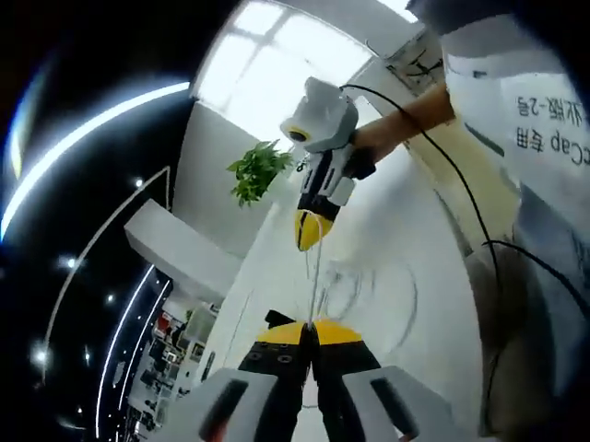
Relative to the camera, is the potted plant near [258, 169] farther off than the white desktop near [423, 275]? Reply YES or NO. YES
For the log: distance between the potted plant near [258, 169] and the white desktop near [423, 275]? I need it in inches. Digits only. 34.1
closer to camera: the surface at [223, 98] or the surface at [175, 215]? surface at [223, 98]
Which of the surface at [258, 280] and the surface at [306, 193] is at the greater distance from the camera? surface at [258, 280]
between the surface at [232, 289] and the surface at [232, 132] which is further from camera surface at [232, 132]
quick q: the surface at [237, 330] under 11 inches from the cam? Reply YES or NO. NO
